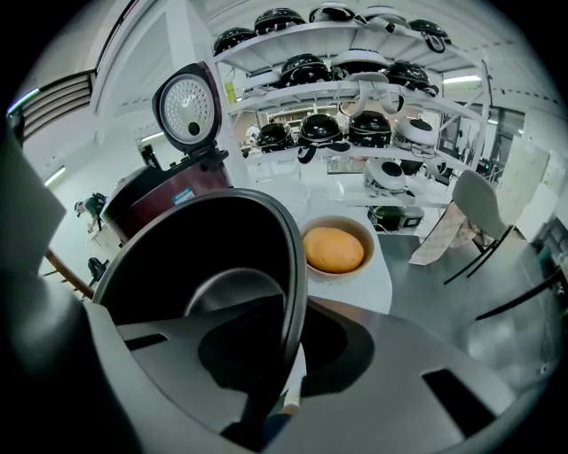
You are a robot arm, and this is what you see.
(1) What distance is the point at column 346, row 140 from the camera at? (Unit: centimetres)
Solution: 92.9 cm
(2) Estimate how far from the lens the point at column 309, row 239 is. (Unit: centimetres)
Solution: 20.4 cm
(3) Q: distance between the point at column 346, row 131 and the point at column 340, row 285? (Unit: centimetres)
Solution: 118.1 cm
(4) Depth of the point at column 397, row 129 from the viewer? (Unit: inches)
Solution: 28.1 in
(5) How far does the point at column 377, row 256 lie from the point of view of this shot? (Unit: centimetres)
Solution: 21.7 cm
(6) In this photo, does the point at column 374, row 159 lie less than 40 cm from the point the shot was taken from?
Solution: no
